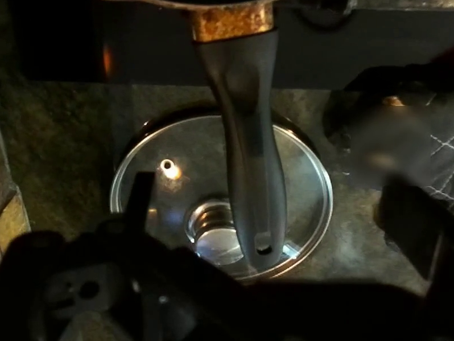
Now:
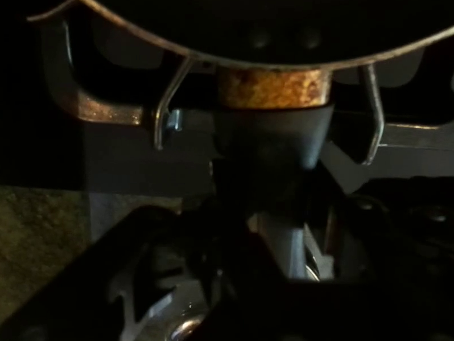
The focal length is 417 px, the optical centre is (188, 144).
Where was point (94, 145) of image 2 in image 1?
[112, 36]
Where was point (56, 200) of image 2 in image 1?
[81, 95]
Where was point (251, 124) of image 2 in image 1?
moved
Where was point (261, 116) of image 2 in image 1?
moved
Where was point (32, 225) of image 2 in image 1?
[62, 122]
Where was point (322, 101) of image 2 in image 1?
moved
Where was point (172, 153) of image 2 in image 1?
[181, 40]
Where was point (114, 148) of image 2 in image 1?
[130, 38]
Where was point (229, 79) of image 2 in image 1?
moved
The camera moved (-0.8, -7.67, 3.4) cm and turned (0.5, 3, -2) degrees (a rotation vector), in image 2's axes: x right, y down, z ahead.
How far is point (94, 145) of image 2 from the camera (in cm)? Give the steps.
Match in image 1: (112, 36)
Lens distortion: small
With the camera's turn undone = (112, 36) rotated by (-0.5, -3, 2) degrees = (93, 36)
Disparity in y = 36 - 145 = -109 px
Pixels from centre = 36 - 144 = -108 px
Depth = (focal length × move down - pixels from centre × move ahead) / disparity = (417 × (-7.67) - (-108) × 3.4) / (-109) = (-3198.39 - (-367.2)) / (-109) = -2831.19 / (-109) = 26.0 cm
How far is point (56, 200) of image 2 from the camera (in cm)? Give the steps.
Match in image 1: (81, 95)
Lens distortion: small
With the camera's turn undone = (81, 95) rotated by (-0.5, -3, 2) degrees = (59, 94)
Disparity in y = 94 - 200 = -106 px
Pixels from centre = 94 - 144 = -50 px
Depth = (focal length × move down - pixels from centre × move ahead) / disparity = (417 × (-7.67) - (-50) × 3.4) / (-106) = (-3198.39 - (-170)) / (-106) = -3028.39 / (-106) = 28.6 cm
